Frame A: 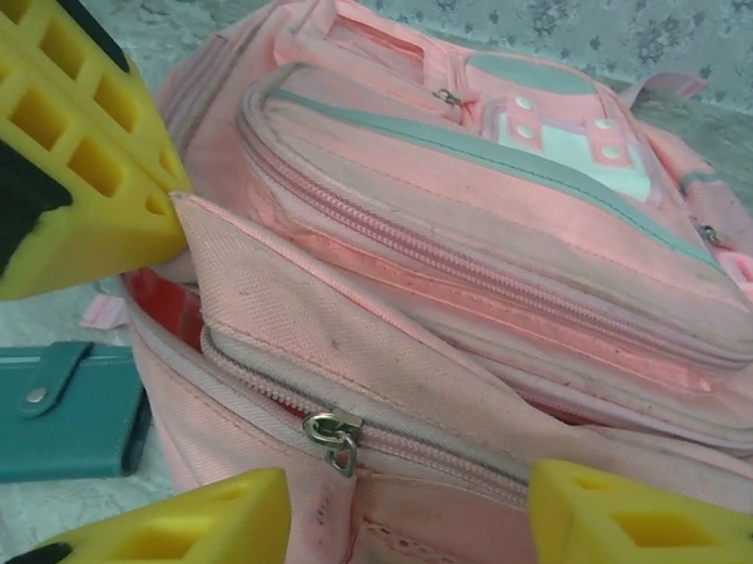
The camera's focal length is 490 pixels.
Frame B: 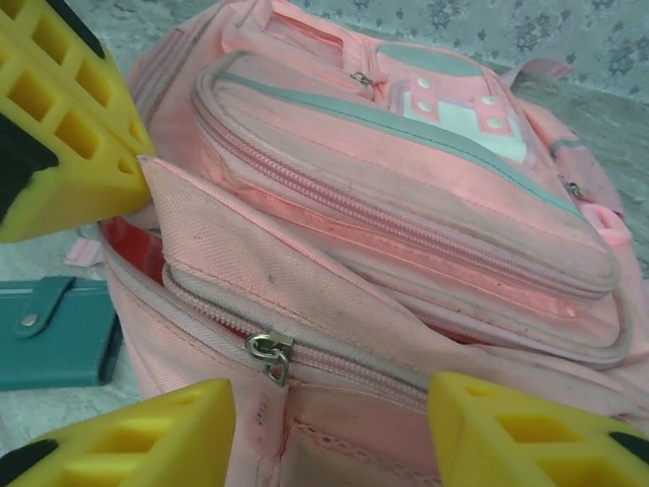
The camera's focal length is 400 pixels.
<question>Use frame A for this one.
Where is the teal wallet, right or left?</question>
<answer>Left.</answer>
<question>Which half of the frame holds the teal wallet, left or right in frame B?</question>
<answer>Left.</answer>
